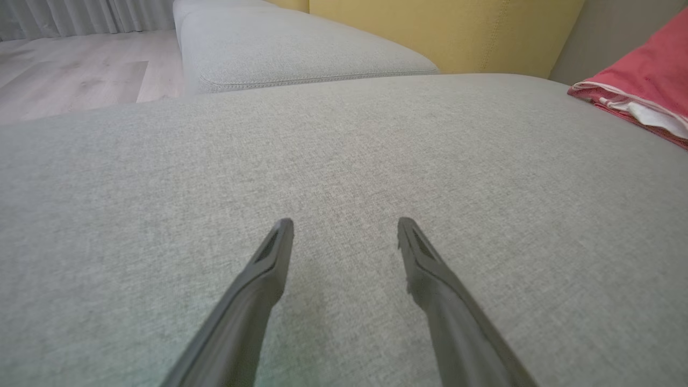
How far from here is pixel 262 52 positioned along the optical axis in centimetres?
49.7

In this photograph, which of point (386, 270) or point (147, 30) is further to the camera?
point (147, 30)

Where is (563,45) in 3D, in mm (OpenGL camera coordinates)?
(576, 431, -663)

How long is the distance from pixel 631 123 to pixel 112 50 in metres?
2.873

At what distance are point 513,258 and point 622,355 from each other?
5.3 centimetres

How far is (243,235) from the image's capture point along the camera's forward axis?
117 mm

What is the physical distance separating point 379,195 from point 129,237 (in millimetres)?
119

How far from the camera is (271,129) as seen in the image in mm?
191

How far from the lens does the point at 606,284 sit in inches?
4.66

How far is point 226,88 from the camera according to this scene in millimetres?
436

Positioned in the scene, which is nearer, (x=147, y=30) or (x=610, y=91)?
(x=610, y=91)

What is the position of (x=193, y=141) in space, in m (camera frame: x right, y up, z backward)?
(-0.102, 0.045, -0.175)

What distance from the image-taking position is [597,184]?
0.581 feet

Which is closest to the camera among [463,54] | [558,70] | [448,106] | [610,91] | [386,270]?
[386,270]

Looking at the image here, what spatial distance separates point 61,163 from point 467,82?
410 mm

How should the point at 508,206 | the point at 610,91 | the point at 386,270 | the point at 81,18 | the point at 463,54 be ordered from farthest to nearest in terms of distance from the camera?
the point at 81,18
the point at 463,54
the point at 610,91
the point at 508,206
the point at 386,270

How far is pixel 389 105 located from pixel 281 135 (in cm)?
11.3

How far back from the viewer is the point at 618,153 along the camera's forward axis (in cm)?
21.9

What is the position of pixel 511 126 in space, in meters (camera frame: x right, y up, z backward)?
(0.148, 0.073, -0.231)

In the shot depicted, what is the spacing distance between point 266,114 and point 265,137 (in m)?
0.043

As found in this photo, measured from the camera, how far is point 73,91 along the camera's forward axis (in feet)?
4.072

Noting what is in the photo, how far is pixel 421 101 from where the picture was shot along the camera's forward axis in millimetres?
258

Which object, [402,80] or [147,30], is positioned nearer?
[402,80]
